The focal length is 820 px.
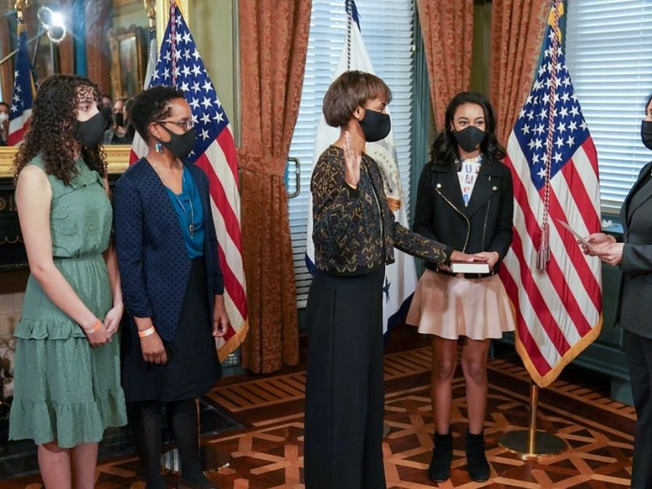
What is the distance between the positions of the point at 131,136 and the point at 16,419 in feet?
6.88

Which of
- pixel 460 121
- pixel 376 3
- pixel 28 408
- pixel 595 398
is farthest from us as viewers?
pixel 376 3

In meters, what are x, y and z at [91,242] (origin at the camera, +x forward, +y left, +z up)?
(2.69, 0.76, 0.01)

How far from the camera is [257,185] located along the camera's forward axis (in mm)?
4792

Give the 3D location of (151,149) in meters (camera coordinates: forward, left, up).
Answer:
(2.99, 0.63, 0.34)

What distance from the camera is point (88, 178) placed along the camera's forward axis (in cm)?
270

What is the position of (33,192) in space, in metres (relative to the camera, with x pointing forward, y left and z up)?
(2.54, 0.89, 0.16)

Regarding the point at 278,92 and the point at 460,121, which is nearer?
the point at 460,121

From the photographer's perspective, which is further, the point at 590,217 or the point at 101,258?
the point at 590,217

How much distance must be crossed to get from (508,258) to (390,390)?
126 centimetres

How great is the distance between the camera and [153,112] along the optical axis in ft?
9.66

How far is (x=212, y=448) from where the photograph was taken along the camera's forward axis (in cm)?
383

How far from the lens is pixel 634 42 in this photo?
4.58 meters

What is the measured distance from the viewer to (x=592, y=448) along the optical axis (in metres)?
3.79

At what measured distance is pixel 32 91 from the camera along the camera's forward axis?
4113 mm

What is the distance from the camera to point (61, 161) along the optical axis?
2599 millimetres

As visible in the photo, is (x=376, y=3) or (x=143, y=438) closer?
(x=143, y=438)

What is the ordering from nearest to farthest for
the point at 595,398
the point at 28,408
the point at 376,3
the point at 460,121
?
the point at 28,408 → the point at 460,121 → the point at 595,398 → the point at 376,3

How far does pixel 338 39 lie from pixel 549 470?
2.99 m

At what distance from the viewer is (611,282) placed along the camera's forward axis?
4558 mm

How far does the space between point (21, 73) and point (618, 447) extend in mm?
3384

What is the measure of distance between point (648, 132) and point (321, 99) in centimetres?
275

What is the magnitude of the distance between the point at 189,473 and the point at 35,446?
3.22 feet
